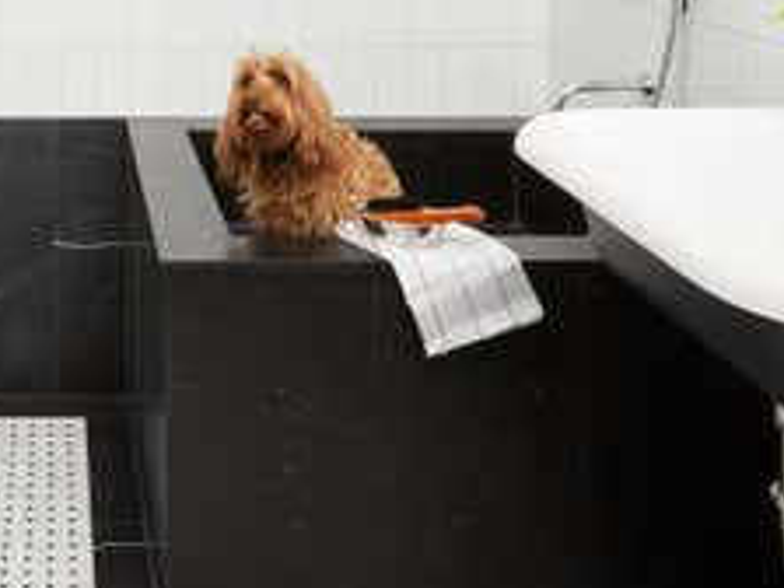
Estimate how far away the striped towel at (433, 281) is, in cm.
307.4
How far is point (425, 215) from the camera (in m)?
3.309
